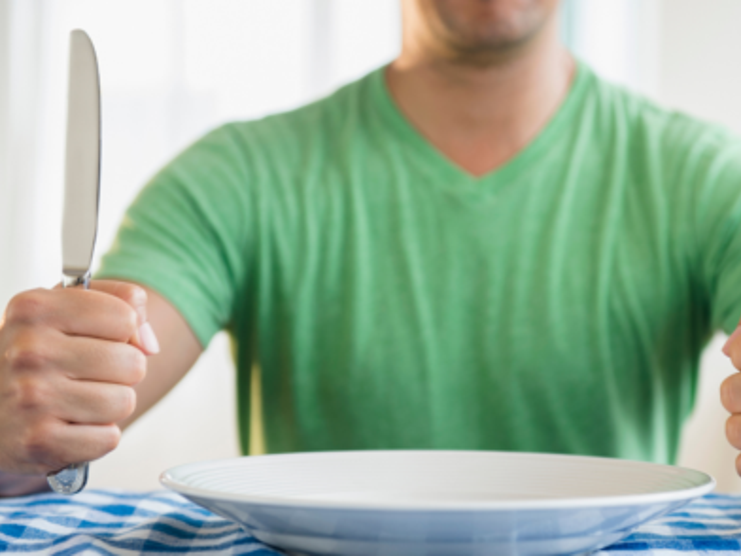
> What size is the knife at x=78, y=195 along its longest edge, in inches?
I'd guess 9.3 inches.
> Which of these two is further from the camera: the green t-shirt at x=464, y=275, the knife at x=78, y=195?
The green t-shirt is further away.
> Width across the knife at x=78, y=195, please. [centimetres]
1.8 centimetres wide.
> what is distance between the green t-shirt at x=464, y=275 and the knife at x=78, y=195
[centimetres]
Around 42.7 centimetres, point to point.
